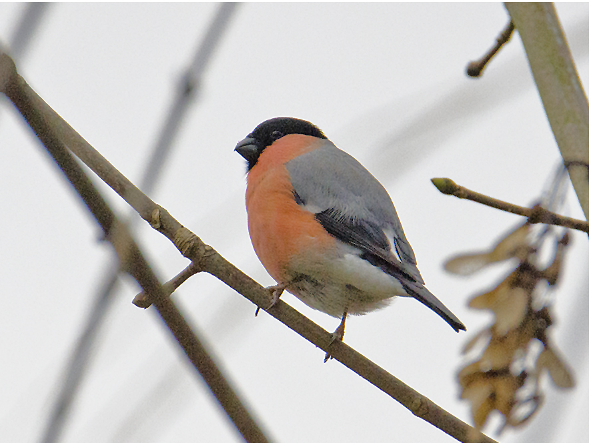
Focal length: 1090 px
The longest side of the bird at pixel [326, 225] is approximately 13.9 cm.
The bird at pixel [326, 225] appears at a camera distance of 52.7 cm.
